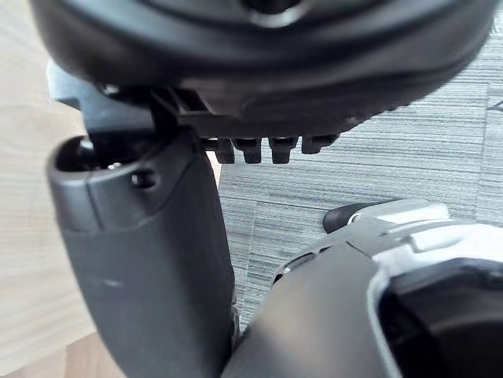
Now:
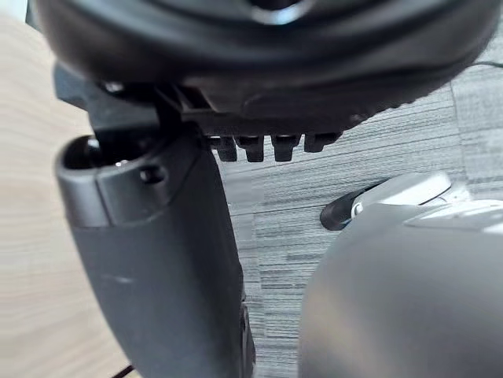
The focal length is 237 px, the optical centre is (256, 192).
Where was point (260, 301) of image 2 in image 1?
[243, 287]
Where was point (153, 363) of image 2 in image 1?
moved
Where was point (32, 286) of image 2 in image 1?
[29, 229]
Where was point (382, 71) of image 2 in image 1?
on the gripper
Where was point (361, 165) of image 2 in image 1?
[378, 180]
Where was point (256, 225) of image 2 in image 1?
[257, 214]
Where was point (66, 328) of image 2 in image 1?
[55, 280]
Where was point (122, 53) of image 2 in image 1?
on the gripper
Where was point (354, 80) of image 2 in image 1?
on the gripper
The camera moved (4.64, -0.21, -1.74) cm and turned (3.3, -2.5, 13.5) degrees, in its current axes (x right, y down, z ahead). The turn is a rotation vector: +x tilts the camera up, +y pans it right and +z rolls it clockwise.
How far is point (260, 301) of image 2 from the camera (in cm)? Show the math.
In image 1: (243, 287)
Lens distortion: small
Corrected for the turn = (243, 287) rotated by (-3.3, 2.5, -13.5) degrees = (278, 302)
Disparity in x = 278 - 260 = 18 px
Pixels from centre = 278 - 256 = 22 px
Depth = (focal length * move right - pixels from centre * move ahead) / disparity = (237 * 4.64 - 22 * (-1.74)) / 18 = (1099.68 - (-38.28)) / 18 = 1137.96 / 18 = 63.2 cm
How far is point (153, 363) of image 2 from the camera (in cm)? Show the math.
In image 1: it moved, so can't triangulate
Estimated depth ~ 6.8 cm
